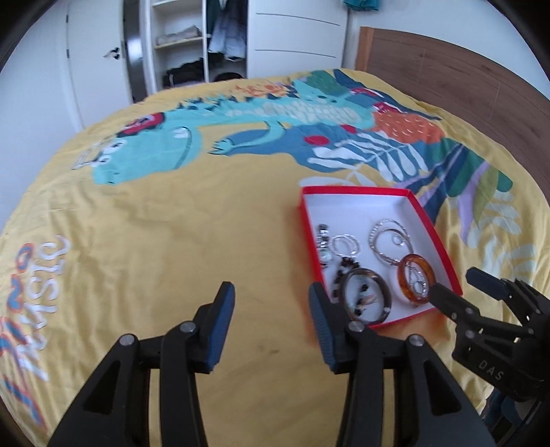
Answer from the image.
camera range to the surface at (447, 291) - 11.7 cm
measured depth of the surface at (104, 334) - 17.8 cm
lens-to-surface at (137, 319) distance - 20.1 cm
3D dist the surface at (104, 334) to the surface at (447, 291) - 36.2 cm
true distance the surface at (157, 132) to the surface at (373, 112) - 72.1 cm
